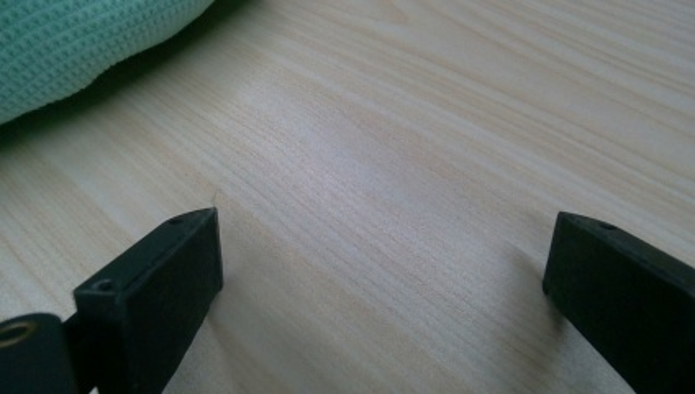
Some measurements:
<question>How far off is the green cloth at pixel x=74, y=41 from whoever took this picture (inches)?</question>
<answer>4.3 in</answer>
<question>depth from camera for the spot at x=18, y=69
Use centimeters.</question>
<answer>10.6 cm</answer>
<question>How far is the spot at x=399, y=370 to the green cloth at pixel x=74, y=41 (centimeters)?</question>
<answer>13.6 cm</answer>
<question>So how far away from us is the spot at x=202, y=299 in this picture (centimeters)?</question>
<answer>7.8 cm</answer>
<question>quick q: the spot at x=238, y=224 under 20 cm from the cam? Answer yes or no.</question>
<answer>Yes</answer>
